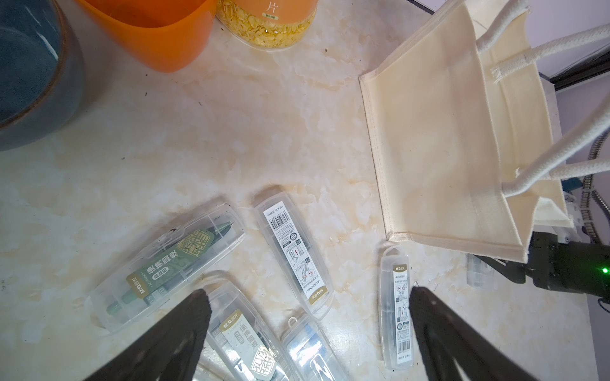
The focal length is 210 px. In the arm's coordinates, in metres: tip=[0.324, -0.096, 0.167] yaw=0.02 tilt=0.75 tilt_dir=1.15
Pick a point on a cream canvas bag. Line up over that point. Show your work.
Cream canvas bag: at (439, 148)
Where the gripper would land: (255, 259)
Offset right in the image ~ 0.172 m
Offset up in the image ~ 0.108 m
Image right, in the arm's axes = (cos(yaw), sin(yaw)) = (cos(0.02), sin(0.02)) = (1.000, 0.020)
Image up, in the arm's axes = (-sin(yaw), cos(yaw)) = (-0.020, 1.000)
Move = offset right * image right + offset up * image up = 0.172 * (1.000, 0.020) + 0.108 * (-0.020, 1.000) = (0.170, 0.111) m
New position = tip + move = (0.324, -0.096) + (0.170, 0.111) = (0.494, 0.015) m
Distance to move = sqrt(0.170**2 + 0.111**2) = 0.203 m
Lined up before moving (within 0.02 m)? 0.203 >= 0.02, so no
